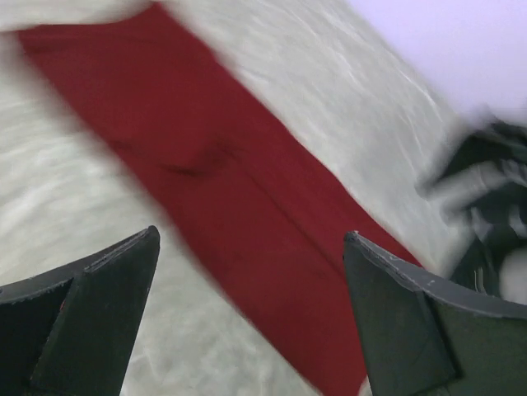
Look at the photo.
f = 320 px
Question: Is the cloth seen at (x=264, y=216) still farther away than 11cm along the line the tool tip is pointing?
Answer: yes

